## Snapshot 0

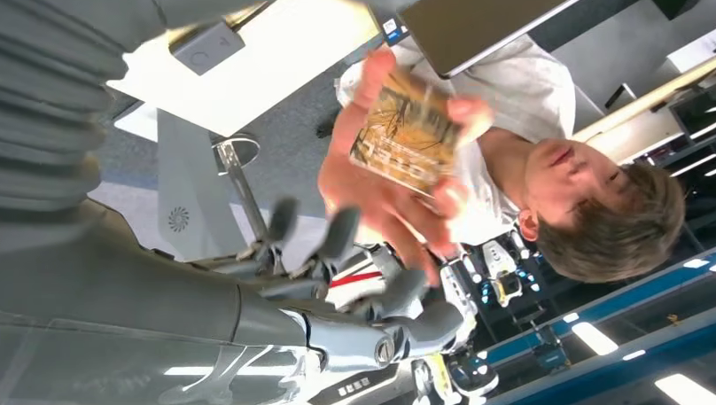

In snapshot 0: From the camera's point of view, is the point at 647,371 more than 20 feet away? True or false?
False

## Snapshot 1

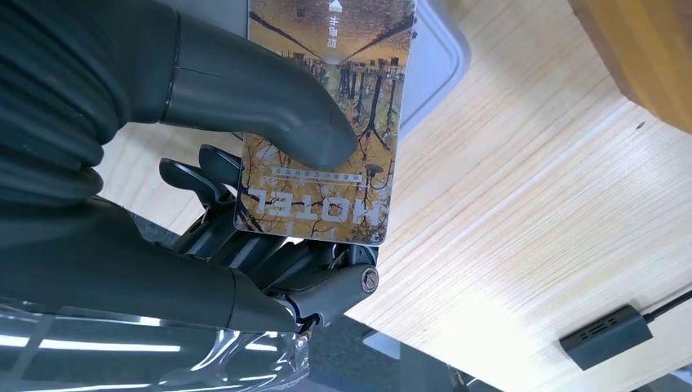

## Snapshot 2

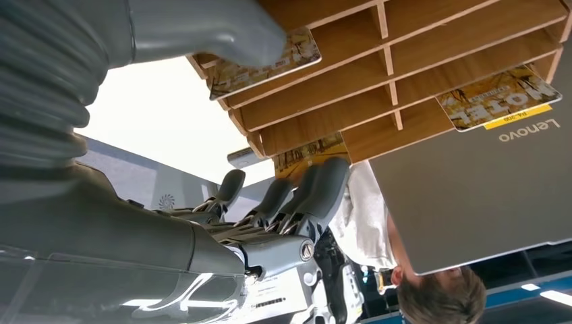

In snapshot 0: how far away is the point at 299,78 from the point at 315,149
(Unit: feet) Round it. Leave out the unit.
6

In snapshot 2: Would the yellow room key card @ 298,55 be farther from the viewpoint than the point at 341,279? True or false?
False

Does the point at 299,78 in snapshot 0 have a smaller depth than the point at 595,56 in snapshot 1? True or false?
False

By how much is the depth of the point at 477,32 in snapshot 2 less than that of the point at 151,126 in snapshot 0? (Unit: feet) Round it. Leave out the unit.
5

